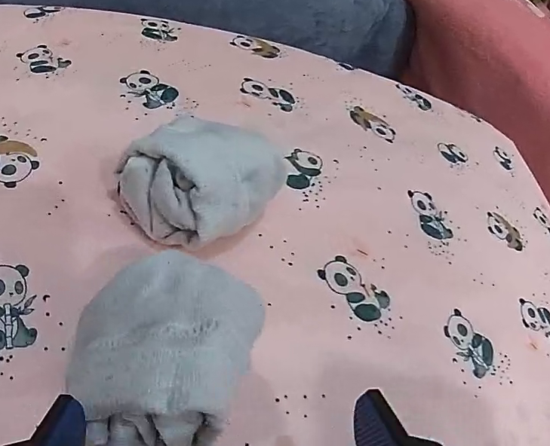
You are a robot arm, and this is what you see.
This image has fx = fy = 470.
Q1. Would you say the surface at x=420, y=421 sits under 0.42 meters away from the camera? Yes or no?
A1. Yes

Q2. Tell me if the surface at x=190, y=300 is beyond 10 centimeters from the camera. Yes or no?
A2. Yes

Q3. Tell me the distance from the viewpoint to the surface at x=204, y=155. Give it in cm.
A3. I'd estimate 16.9 centimeters.

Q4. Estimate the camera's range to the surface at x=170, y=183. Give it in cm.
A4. Depth: 16.6 centimeters.

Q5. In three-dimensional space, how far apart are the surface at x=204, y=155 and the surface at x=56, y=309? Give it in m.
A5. My estimate is 0.079 meters.

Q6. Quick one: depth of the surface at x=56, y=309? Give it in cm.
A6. I'd estimate 15.4 centimeters.

